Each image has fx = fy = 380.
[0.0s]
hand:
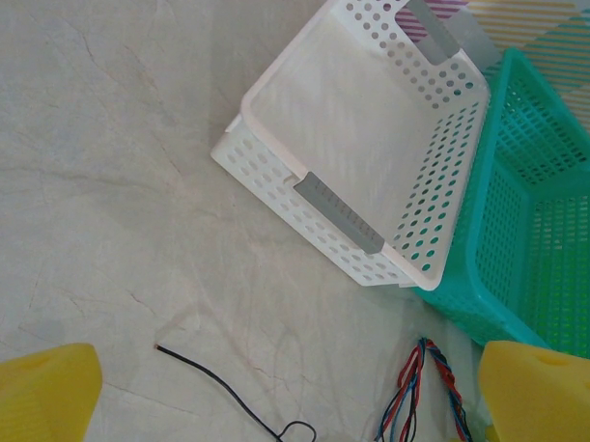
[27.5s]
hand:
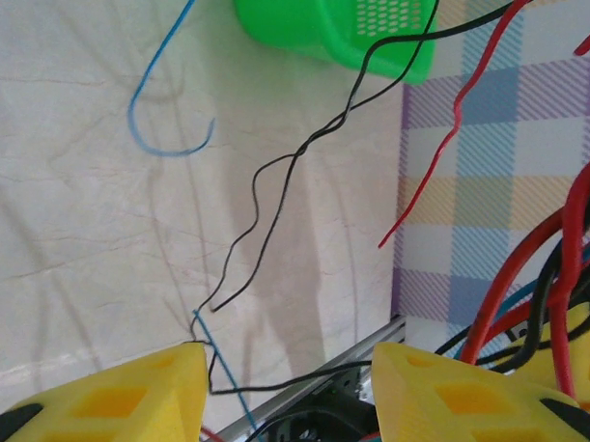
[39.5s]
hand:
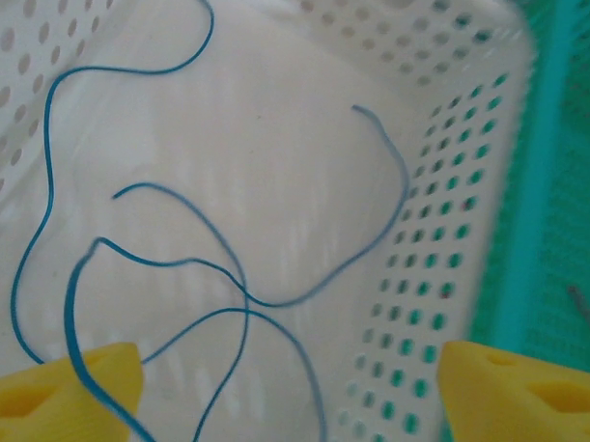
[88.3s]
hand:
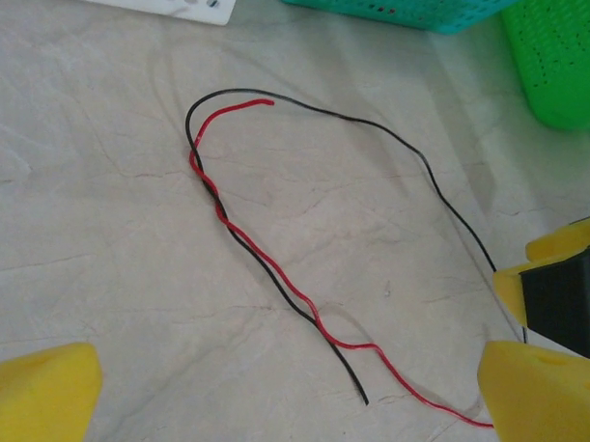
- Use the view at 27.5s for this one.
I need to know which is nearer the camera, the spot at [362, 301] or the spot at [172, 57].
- The spot at [172, 57]
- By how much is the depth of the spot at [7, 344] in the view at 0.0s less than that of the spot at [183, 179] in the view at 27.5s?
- 63 mm
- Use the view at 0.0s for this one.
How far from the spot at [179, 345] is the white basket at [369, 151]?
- 281 mm
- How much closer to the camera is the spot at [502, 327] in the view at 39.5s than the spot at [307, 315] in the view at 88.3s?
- 104 mm
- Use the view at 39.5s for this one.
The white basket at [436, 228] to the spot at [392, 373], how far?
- 76 mm
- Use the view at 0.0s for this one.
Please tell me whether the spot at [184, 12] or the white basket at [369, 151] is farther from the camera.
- The white basket at [369, 151]
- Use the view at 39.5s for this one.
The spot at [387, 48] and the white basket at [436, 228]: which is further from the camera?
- The spot at [387, 48]
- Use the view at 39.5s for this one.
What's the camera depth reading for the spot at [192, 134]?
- 209 mm
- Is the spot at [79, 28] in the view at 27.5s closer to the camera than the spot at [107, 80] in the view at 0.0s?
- Yes
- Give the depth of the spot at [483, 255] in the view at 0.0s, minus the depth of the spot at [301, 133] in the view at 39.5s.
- 258 mm
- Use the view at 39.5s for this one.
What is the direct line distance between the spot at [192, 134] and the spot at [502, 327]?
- 173 mm
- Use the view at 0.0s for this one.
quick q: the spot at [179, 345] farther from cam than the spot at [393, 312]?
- No
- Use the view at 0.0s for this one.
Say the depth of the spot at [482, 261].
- 488 mm
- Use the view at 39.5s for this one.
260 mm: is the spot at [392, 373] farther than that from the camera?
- No
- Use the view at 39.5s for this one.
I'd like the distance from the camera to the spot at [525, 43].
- 190 mm
